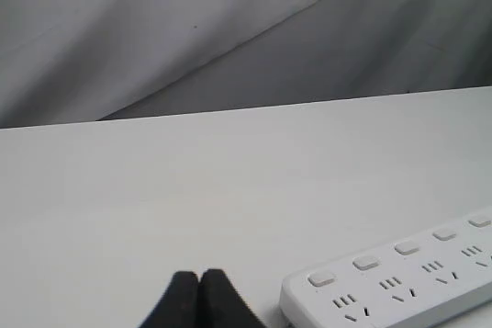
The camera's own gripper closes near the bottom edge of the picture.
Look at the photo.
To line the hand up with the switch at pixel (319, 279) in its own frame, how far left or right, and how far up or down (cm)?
8.6 cm to the right, 9.4 cm down
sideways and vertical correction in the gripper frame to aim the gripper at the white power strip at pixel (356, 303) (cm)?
10.6 cm to the right, 10.0 cm down
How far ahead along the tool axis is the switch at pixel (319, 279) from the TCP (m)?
approximately 0.181 m
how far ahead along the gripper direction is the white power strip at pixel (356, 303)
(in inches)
approximately 6.3 in
